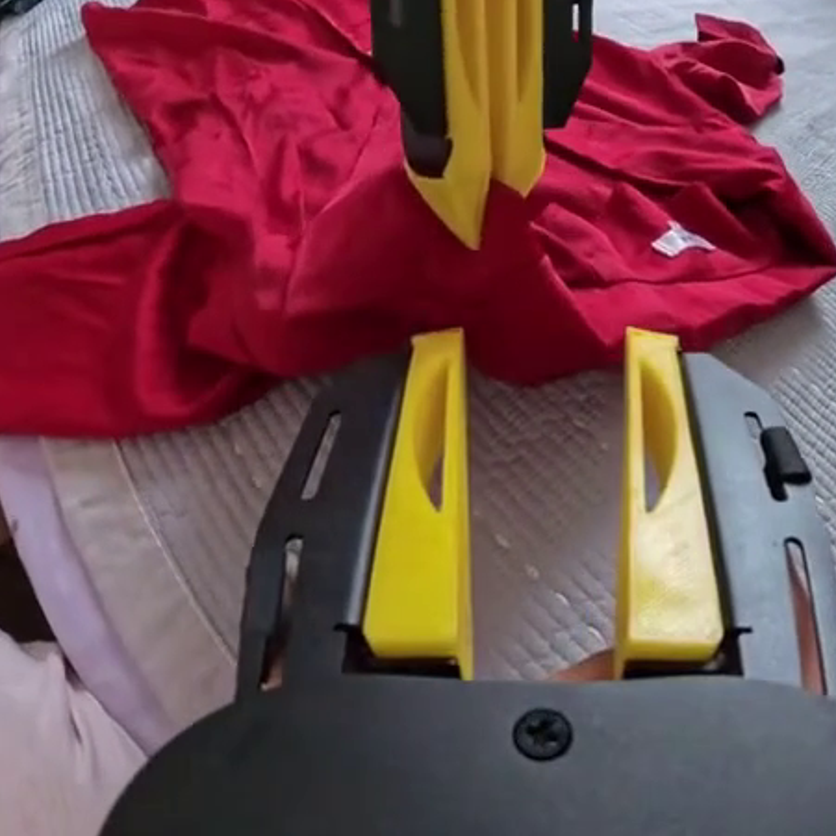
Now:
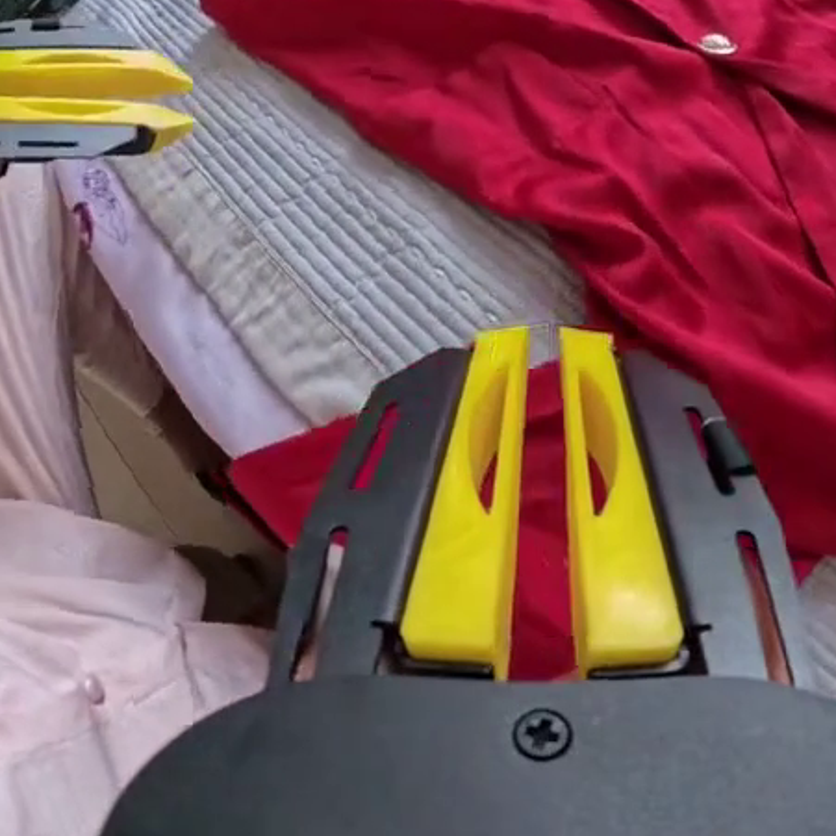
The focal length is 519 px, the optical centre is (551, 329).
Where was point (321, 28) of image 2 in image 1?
[131, 39]
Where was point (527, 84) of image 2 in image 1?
[216, 74]
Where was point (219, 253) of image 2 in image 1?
[13, 155]
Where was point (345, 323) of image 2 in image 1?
[45, 194]
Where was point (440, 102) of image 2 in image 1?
[161, 82]
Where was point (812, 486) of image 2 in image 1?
[224, 306]
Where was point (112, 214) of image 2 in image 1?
out of view
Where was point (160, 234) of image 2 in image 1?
out of view
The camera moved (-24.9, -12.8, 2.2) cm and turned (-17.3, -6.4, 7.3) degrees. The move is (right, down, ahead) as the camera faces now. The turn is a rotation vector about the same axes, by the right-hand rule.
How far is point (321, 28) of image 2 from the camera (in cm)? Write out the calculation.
Match in image 1: (131, 39)
Lens distortion: too large to triangulate
Depth by eye ~ 27.9 cm
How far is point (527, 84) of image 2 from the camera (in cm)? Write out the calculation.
Match in image 1: (216, 74)
Lens distortion: too large to triangulate
Depth by eye ~ 27.3 cm
